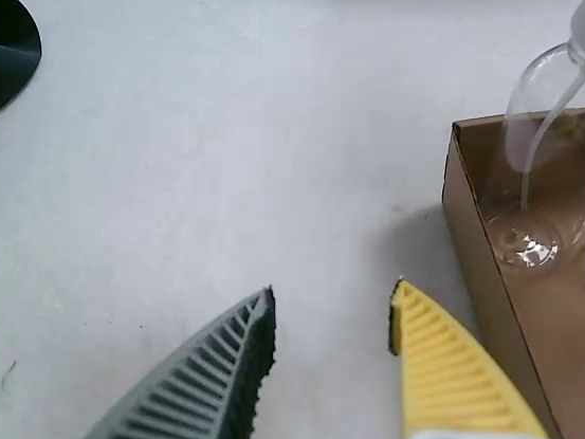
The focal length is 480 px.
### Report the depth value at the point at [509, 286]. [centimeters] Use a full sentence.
The camera is separated from the point at [509, 286] by 21.4 centimeters.

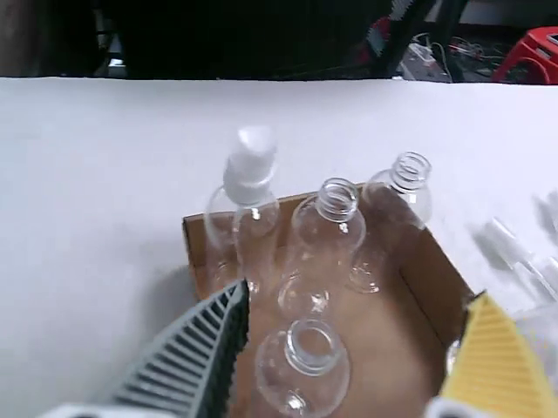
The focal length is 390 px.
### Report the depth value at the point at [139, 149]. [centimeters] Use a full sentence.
The camera is separated from the point at [139, 149] by 37.7 centimeters.

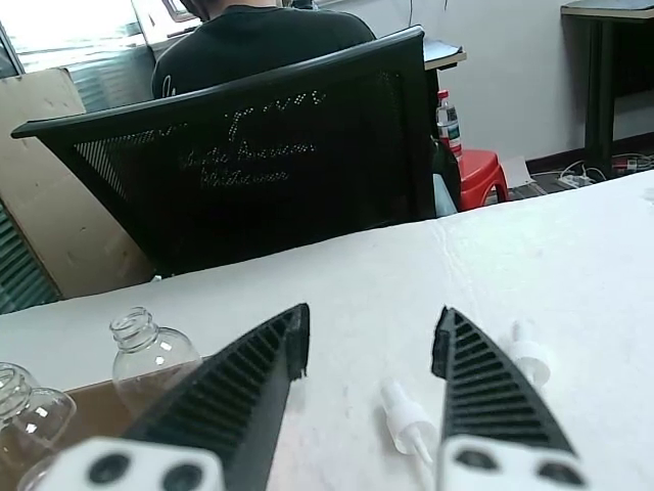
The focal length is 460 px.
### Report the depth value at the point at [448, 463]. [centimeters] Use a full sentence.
The camera is separated from the point at [448, 463] by 7.4 centimeters.

